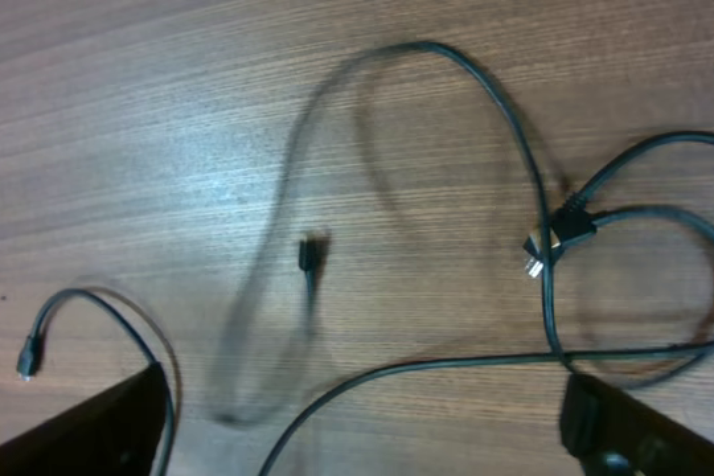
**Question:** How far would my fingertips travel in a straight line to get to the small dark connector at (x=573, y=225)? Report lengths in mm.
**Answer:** 193 millimetres.

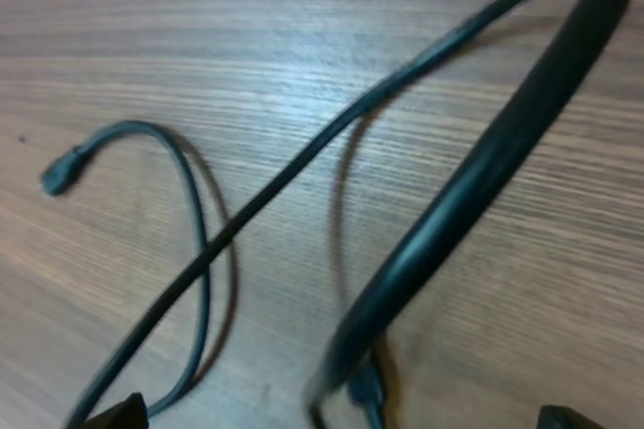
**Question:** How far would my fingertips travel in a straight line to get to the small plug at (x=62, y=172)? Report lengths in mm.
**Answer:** 257 millimetres.

